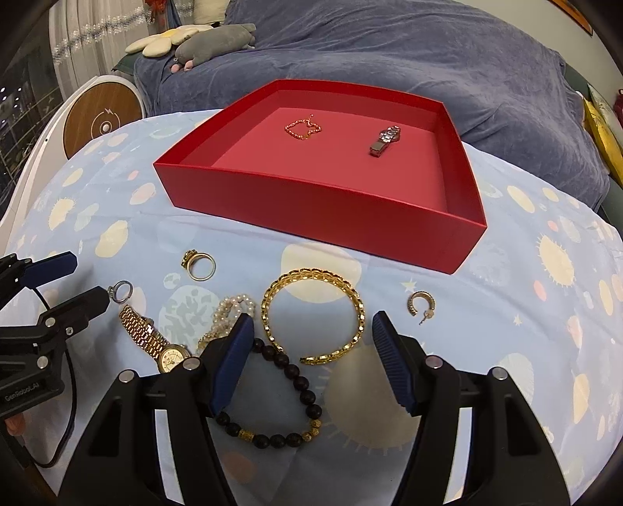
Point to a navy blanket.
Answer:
(389, 51)

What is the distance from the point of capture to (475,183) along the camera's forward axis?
12.9 centimetres

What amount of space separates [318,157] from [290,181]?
4.65 inches

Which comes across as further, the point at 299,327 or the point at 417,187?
the point at 417,187

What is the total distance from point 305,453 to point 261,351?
0.062 metres

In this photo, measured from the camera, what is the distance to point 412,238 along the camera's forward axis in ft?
0.433

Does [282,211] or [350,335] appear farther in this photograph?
[282,211]

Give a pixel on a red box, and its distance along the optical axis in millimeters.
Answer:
(312, 202), 137 millimeters

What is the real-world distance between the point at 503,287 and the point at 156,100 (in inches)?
53.66

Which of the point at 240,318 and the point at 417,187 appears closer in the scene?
the point at 240,318

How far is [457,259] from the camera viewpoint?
13.2 centimetres

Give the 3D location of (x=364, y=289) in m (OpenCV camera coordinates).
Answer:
(0.032, 0.023, 0.143)

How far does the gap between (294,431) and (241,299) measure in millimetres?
82

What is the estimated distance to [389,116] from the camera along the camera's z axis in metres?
0.281

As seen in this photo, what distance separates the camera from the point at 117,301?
0.445 ft

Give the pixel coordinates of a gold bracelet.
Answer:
(312, 311)

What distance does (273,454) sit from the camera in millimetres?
87

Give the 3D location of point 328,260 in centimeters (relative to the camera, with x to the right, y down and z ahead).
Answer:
(1.1, 0.5, 15.5)

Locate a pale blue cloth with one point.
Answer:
(526, 241)

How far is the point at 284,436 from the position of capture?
0.094 m

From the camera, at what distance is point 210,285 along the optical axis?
146 mm
